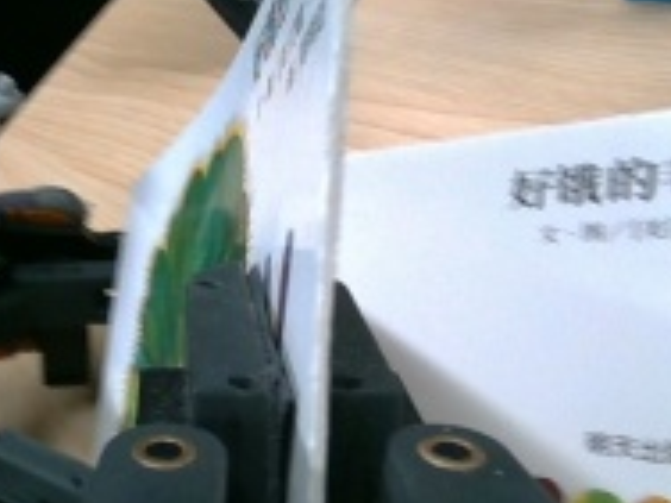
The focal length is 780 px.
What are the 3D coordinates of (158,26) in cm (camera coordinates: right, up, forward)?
(-11.0, 13.9, 47.4)

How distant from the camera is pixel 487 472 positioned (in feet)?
0.238

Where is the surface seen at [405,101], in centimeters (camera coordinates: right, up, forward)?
(2.4, 5.5, 29.7)

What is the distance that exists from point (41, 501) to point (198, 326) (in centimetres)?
9.7

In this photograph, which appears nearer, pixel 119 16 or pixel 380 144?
pixel 380 144

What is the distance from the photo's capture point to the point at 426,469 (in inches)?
2.85

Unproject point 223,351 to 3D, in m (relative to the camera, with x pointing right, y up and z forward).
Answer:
(-0.013, -0.011, 0.085)

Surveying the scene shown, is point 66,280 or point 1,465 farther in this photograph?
point 66,280

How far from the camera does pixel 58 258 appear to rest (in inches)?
10.19

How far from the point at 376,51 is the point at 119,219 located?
139 mm

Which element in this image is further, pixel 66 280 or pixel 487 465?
pixel 66 280

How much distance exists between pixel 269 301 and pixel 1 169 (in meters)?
0.442

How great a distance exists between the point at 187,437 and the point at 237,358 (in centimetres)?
1.4

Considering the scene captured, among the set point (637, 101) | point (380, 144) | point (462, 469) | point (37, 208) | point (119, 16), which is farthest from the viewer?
point (119, 16)

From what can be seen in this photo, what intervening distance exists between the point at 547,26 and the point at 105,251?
17.0cm

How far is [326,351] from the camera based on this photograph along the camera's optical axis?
2.99 inches

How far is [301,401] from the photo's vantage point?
0.078m

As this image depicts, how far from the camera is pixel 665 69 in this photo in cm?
24.2

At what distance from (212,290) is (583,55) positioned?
7.49 inches

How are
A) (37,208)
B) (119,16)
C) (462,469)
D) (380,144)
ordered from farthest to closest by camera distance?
(119,16)
(380,144)
(37,208)
(462,469)

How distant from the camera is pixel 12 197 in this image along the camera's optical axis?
25.9 centimetres

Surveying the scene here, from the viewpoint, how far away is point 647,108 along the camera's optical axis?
23.6 cm

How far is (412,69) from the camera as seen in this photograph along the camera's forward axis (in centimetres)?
30.6
